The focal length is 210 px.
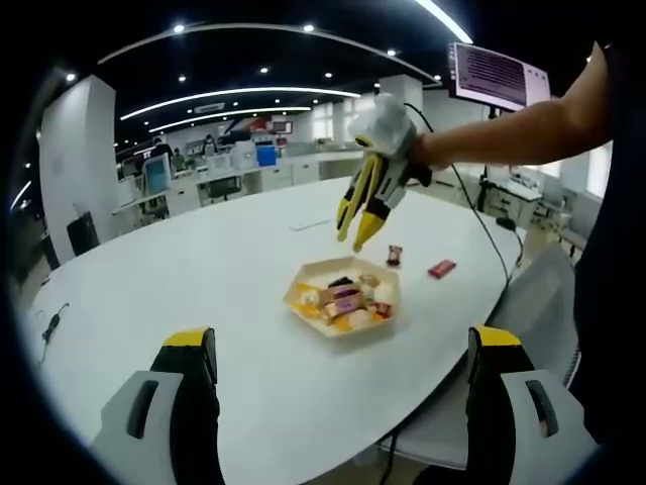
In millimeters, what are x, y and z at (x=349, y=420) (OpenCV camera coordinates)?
(15, 219, 190)

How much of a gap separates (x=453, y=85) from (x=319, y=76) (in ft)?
16.143

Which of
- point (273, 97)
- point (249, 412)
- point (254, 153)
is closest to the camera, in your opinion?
point (249, 412)

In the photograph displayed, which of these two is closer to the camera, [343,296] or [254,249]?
[343,296]

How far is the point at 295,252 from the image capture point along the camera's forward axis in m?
0.561

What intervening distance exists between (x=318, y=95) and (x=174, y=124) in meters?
4.800

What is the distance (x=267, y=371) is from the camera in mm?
254

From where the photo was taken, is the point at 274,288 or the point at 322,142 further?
the point at 322,142

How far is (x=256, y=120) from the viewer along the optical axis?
5.562 metres

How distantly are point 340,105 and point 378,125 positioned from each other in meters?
6.449

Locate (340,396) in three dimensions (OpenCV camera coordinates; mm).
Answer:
(4, 202, 223)

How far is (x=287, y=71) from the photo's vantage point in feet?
12.023

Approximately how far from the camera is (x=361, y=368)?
26.3cm

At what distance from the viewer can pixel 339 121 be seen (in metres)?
5.598

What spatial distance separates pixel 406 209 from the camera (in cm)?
86.2

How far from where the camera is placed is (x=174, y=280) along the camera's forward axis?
1.405ft

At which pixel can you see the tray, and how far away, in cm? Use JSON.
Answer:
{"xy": [302, 299], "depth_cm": 36.9}

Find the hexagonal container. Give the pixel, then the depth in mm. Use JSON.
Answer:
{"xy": [344, 301], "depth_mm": 352}

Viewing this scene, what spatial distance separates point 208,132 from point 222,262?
721.1 cm
